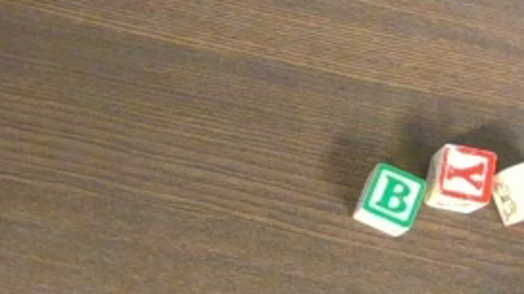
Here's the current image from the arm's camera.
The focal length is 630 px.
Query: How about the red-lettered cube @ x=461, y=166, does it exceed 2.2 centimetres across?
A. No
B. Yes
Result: B
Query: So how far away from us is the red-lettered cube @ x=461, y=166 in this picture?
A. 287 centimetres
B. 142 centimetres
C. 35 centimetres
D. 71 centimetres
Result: C
